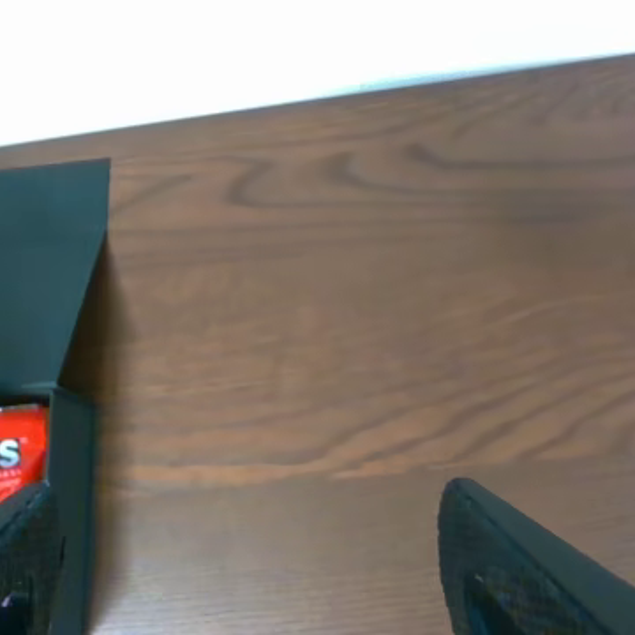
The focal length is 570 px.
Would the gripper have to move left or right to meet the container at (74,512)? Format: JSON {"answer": "left"}
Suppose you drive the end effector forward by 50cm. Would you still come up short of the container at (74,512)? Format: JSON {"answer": false}
